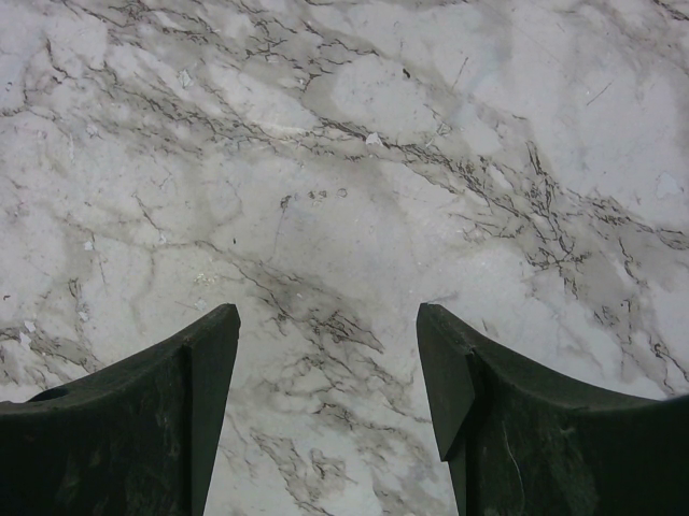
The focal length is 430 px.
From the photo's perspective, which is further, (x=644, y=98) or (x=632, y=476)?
(x=644, y=98)

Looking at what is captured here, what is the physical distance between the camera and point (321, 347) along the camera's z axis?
0.27m

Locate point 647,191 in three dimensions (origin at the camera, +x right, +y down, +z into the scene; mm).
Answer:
(180, -41, 251)

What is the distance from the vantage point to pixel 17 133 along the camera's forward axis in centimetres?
26.9

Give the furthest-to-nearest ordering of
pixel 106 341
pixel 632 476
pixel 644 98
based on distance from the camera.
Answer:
1. pixel 106 341
2. pixel 644 98
3. pixel 632 476

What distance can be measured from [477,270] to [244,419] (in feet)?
0.58

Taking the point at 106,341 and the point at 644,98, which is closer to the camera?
the point at 644,98

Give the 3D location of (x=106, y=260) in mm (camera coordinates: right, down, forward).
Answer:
(-155, 0, 271)

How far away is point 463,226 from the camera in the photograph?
0.26m

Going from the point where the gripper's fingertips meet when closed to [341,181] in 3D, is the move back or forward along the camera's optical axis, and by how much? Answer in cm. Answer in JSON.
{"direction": "forward", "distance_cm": 11.1}

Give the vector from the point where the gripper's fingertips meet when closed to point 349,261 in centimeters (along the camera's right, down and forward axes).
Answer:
(0.9, -1.7, 11.4)

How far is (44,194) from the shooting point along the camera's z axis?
0.27 metres

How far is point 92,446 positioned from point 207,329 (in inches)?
2.18

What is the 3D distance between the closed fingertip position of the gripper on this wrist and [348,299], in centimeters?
11.6

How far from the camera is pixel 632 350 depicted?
25.7cm

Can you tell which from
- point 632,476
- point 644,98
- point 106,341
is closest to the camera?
point 632,476

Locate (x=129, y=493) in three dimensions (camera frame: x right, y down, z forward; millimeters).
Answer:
(-38, 41, 74)

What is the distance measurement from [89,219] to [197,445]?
0.22 m

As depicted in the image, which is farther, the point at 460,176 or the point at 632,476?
the point at 460,176

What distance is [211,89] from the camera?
0.857 ft

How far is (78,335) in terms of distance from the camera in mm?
276

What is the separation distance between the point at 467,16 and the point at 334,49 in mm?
82

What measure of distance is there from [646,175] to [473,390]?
0.767 ft

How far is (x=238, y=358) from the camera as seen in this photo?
27.1cm

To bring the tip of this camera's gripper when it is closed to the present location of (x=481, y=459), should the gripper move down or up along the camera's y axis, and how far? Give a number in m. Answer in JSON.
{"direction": "down", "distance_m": 0.022}

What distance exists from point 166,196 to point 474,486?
0.24 m

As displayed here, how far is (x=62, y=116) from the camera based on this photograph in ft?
0.88
